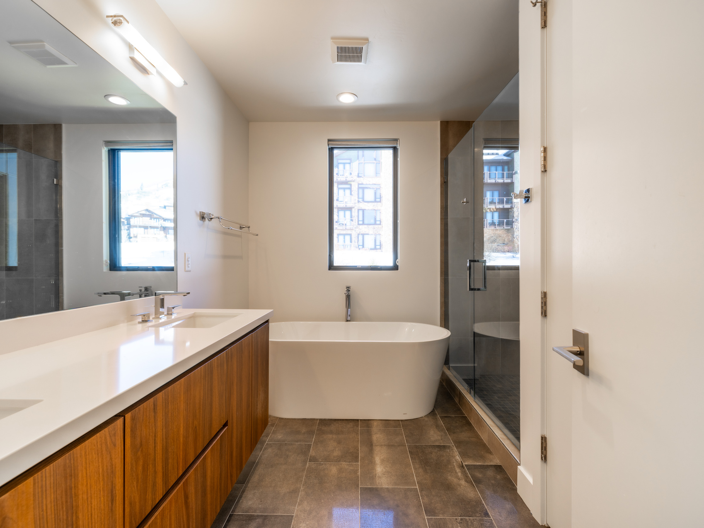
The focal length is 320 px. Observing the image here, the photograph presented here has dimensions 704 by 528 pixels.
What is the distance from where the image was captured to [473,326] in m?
2.47

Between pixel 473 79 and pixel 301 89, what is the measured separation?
54.0 inches

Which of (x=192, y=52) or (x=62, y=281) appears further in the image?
(x=192, y=52)

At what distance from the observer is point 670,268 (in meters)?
0.58

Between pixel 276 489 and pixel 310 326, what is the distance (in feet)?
5.21

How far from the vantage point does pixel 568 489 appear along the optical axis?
4.08ft

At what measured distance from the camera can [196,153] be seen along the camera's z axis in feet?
7.07

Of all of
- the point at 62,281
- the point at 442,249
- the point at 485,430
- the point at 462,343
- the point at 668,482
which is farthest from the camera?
the point at 442,249

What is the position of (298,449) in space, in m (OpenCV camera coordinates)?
(-0.33, 1.15, 1.99)

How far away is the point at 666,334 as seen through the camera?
591 millimetres

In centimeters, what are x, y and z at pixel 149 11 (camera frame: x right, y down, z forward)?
(-105, -131, 165)

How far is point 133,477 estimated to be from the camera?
2.56 feet

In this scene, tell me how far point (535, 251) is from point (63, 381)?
5.52 feet

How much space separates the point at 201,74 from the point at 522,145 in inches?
84.1

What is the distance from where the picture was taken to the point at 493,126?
6.80ft

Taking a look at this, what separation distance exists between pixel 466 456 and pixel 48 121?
2.53 m

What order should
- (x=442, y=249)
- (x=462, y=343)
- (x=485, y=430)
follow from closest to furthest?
(x=485, y=430), (x=462, y=343), (x=442, y=249)

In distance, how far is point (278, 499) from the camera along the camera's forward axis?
61.2 inches

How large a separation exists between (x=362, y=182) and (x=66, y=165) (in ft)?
8.35

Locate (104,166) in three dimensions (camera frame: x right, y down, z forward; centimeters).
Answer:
(-106, -42, 137)

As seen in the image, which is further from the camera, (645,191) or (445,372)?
(445,372)

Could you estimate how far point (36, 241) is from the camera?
1057 millimetres
